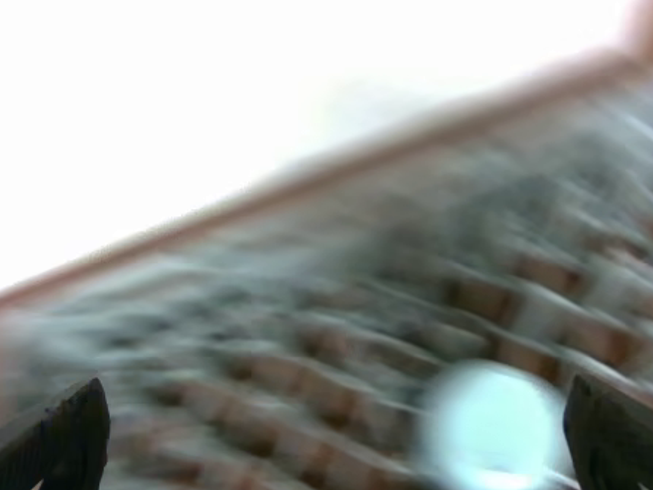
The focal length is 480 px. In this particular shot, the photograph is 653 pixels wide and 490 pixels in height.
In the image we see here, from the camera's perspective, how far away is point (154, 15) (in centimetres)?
28.4

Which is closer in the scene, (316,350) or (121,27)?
(121,27)

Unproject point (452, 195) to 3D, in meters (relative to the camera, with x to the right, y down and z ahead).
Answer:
(0.089, -0.035, 0.333)

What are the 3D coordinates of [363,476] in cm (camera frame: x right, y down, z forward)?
(2.3, 14.4, 29.5)

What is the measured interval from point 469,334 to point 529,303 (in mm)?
49

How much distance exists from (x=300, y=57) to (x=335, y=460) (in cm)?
27.6

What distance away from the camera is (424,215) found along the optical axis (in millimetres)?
339

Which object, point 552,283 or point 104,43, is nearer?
point 104,43

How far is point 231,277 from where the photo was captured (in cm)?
32.4

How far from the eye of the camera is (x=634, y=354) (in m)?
0.301

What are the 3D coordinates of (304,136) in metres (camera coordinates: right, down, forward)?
(-0.018, -0.091, 0.402)

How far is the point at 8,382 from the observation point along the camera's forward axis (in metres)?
0.300

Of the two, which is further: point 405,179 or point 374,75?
point 374,75

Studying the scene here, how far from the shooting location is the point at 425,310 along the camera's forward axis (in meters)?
0.335

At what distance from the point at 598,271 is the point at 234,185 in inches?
11.68

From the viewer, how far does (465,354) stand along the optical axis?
0.320 m

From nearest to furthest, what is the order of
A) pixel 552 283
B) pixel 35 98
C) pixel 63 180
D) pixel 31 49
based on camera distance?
pixel 31 49
pixel 35 98
pixel 552 283
pixel 63 180

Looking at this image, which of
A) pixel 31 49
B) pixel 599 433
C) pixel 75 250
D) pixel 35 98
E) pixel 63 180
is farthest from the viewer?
pixel 75 250

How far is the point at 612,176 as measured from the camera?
1.147ft

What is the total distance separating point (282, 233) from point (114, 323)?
13.5 centimetres

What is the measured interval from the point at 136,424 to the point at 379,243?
0.211 metres

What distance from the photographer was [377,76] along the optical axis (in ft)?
1.238

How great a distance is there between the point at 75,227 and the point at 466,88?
0.357 metres
